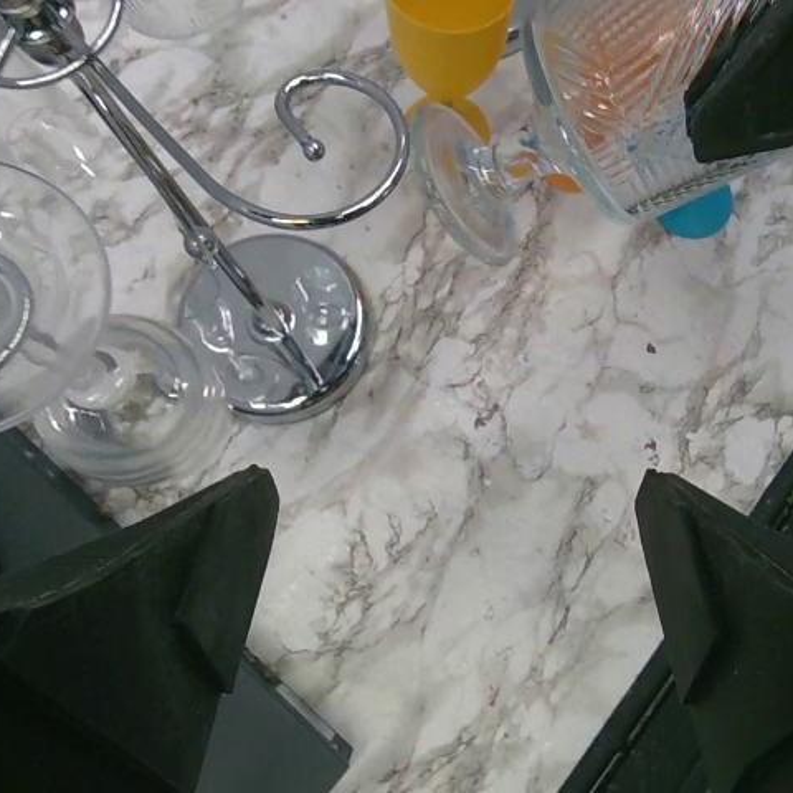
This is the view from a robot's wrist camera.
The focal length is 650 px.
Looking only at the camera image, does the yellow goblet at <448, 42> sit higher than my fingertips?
Yes.
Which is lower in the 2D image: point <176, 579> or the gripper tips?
Point <176, 579>.
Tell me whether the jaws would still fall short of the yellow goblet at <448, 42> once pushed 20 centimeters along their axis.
Yes.
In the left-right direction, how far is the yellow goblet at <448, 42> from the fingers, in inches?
0.6 inches to the left.
